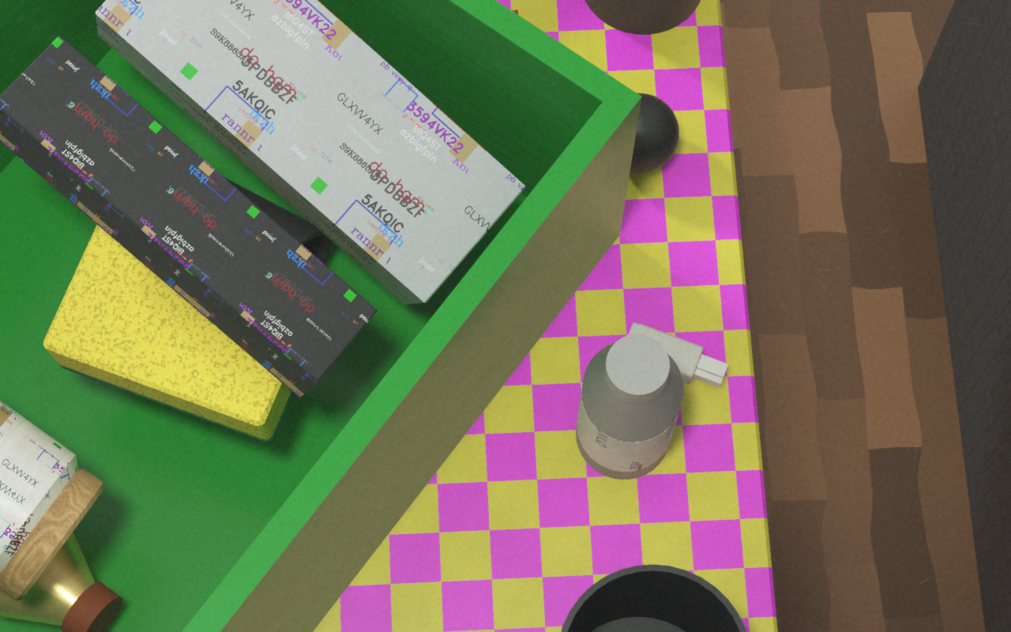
**Which is closer: the spot at (688,334), the spot at (771,359)?**
The spot at (688,334)

**What's the distance between the box near (180,217) and the bottle near (629,408) (centimetres)?**
22.9cm

**the depth at the bottle near (629,408) (centimetres)?**
104.5cm

**Quick one: depth of the box near (180,217) (centimetres)?**
99.6cm

**how far away is the spot at (222,65) from the spot at (771,359)
Answer in centimetres.**
91.9cm

**Compute the depth of the spot at (222,65) in camera coordinates. Answer in centimetres.**
102.9cm

**Please report the distance between the lens and the spot at (390,136). Answer in centimetres.**
104.2cm

**Could you tell me how far apart the spot at (312,340) and the spot at (688,334) really are (centimetres)?**
24.1cm

